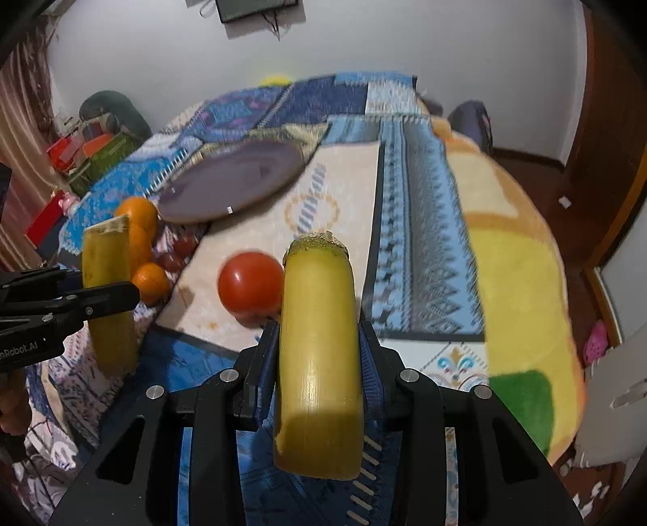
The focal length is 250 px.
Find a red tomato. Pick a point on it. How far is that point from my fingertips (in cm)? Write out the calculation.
Where the fingertips would meet: pixel (318, 337), depth ≈ 12.9 cm
Red tomato: pixel (250, 280), depth ≈ 15.2 cm
Forward = object depth - fingertip depth = 15.2 - 12.9 = 2.3 cm
Right of the fingertips ≈ -4.2 cm
Down from the fingertips ≈ -2.9 cm
Total distance = sqrt(forward^2 + right^2 + down^2) = sqrt(2.3^2 + (-4.2)^2 + (-2.9)^2) = 5.6 cm
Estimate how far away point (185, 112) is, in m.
0.50
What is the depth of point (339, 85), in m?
0.45
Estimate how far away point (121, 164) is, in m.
0.41
